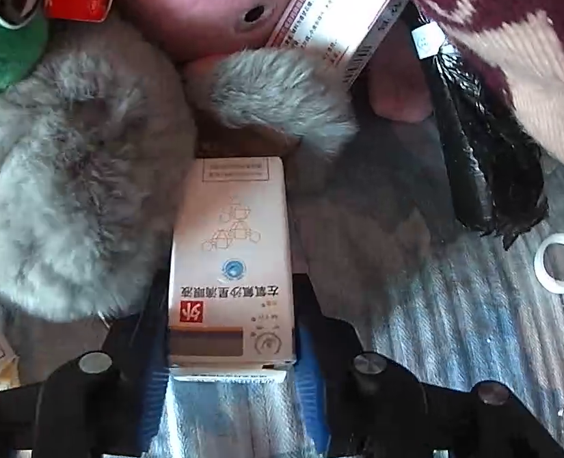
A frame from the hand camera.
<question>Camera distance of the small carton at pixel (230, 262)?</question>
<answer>The camera sees the small carton at pixel (230, 262) at a depth of 4.2 inches.</answer>
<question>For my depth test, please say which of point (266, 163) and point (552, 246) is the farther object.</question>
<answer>Comparing point (266, 163) with point (552, 246), the object at greater depth is point (552, 246).</answer>
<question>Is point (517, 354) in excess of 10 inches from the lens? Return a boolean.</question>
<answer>false</answer>
